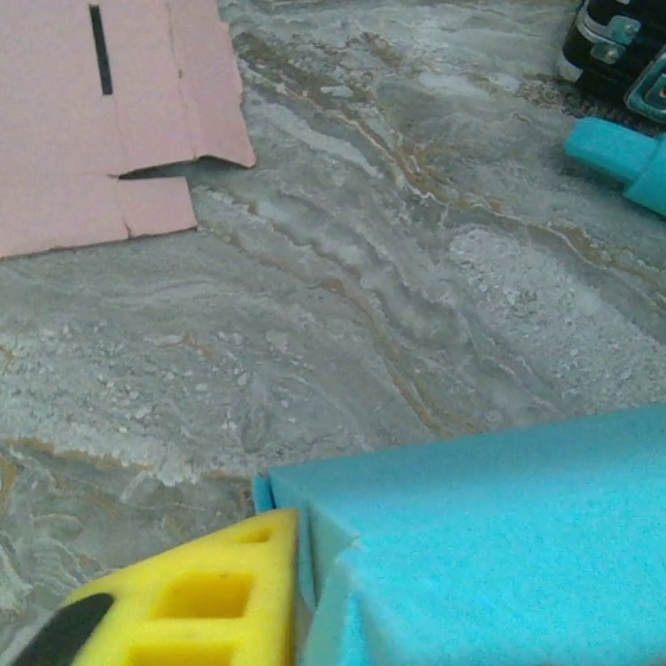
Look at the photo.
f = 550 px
Are my jaws positioned on the left of the black case at 661,56?
[A] Yes
[B] No
=> [A] Yes
After the gripper moves 17 centimeters in its pointing direction, are the fingertips beyond the point level with the black case at 661,56?
[A] Yes
[B] No
=> [B] No
